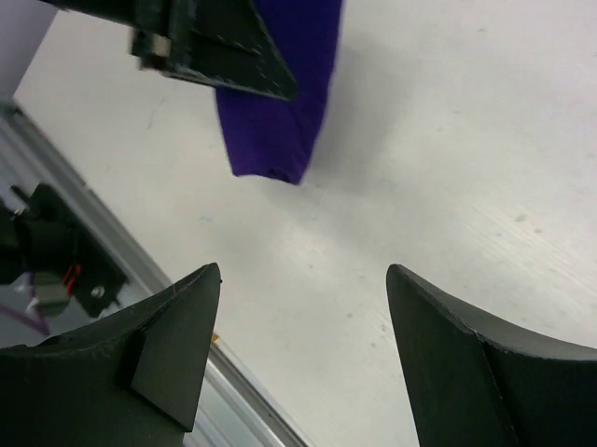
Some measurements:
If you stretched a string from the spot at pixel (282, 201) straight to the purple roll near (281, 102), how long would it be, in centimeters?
Somewhere around 13.4 cm.
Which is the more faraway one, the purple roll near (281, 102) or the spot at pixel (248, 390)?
It's the spot at pixel (248, 390).
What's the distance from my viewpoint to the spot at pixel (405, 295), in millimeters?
126 mm.
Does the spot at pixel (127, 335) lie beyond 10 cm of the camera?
no
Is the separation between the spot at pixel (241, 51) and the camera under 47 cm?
yes
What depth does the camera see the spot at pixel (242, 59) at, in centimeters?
It's about 21.9 cm away.
